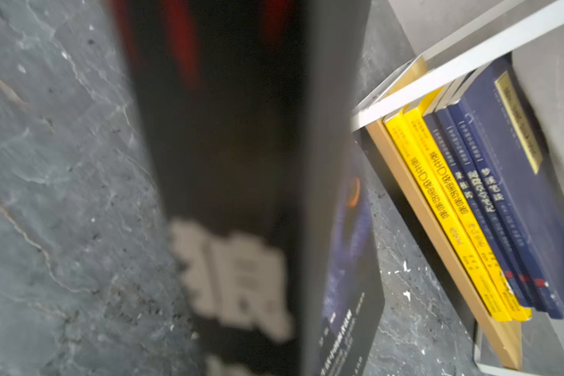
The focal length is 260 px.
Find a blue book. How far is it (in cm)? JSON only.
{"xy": [431, 119], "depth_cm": 20.6}
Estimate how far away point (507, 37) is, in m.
0.150
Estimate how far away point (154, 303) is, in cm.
12.1
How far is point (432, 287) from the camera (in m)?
0.271
